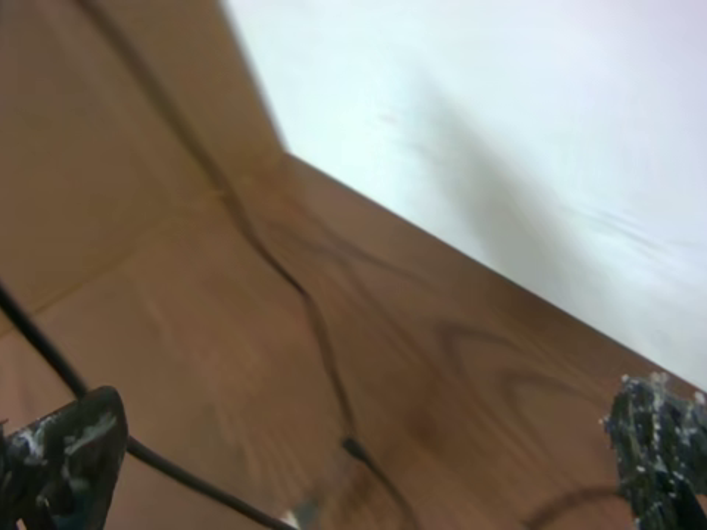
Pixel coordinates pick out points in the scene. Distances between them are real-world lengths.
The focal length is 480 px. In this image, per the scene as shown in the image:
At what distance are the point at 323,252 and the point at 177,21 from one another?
0.403 metres

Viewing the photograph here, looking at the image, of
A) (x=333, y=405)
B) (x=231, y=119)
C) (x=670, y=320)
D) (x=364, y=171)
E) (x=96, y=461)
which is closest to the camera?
(x=96, y=461)

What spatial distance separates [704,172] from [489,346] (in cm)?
26.5

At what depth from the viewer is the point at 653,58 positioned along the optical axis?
0.283 m

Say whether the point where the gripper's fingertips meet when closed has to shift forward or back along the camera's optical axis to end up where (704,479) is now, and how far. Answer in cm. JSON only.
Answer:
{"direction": "back", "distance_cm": 2.6}

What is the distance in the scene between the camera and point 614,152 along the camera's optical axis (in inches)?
13.53

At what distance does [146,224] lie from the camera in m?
0.825

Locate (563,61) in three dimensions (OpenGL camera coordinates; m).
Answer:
(0.149, 0.144, -0.333)

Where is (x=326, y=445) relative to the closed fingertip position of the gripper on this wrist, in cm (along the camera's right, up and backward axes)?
(-2.9, -14.8, -38.8)

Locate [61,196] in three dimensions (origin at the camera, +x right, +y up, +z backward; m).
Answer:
(-0.444, 0.104, -0.729)

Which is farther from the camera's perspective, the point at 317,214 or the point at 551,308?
the point at 317,214

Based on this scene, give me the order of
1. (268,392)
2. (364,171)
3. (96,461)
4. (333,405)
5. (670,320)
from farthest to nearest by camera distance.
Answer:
1. (364,171)
2. (268,392)
3. (333,405)
4. (670,320)
5. (96,461)

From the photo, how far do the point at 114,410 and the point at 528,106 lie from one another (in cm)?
38.1

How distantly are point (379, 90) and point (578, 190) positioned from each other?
25.3cm

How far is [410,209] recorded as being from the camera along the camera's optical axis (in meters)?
0.655

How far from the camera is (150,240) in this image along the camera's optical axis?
0.832m

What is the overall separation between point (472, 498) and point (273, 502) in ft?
0.612

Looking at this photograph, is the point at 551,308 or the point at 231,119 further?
the point at 231,119

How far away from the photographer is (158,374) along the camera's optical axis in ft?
2.006

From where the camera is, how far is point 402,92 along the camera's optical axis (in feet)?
1.651

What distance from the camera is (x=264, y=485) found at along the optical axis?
1.546 feet

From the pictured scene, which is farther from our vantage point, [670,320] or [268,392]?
[268,392]

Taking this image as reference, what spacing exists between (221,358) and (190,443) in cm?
11.0

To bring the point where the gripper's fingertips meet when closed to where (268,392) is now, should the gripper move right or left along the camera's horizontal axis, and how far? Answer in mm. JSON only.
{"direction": "left", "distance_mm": 97}

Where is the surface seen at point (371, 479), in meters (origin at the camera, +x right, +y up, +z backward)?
(0.018, -0.200, -0.447)

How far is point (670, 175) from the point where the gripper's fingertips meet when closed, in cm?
32.7

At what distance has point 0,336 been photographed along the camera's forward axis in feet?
2.487
